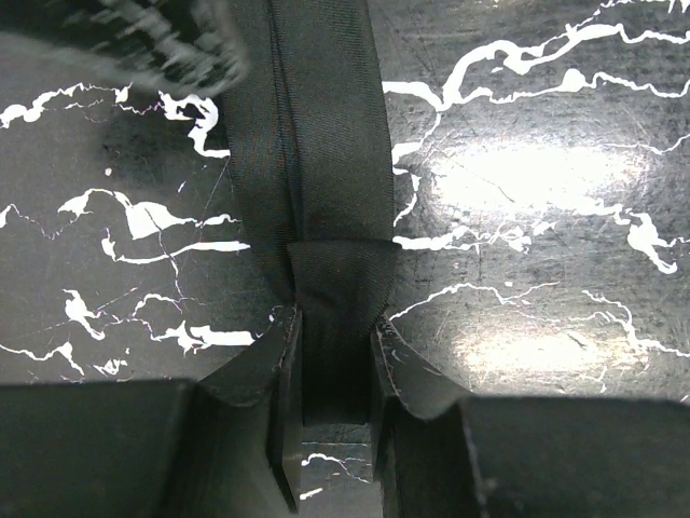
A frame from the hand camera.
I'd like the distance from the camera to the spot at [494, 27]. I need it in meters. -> 0.14 m.
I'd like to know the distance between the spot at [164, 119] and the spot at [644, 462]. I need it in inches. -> 6 in.
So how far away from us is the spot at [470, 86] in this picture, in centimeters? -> 14 cm.
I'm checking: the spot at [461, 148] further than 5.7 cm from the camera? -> Yep.
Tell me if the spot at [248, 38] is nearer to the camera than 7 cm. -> Nope.
